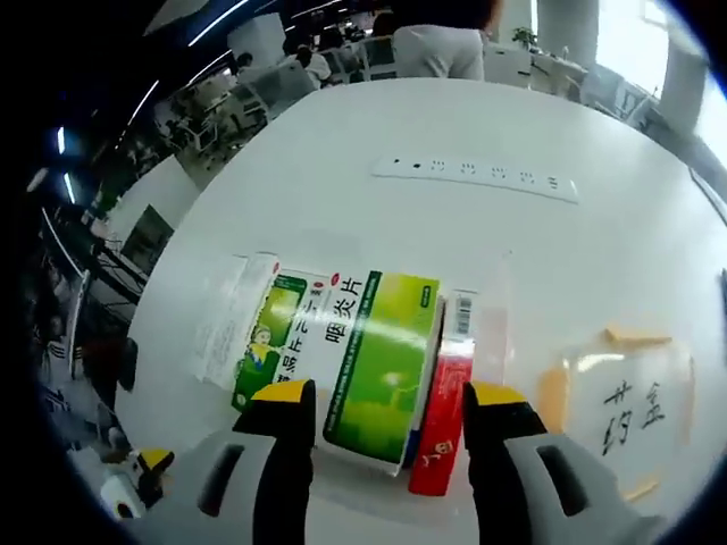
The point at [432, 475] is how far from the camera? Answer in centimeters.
10

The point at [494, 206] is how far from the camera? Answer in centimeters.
26

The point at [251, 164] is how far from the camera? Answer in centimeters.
43

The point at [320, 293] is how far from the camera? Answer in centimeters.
16

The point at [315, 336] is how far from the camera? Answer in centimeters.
14

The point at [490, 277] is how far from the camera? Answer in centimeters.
21

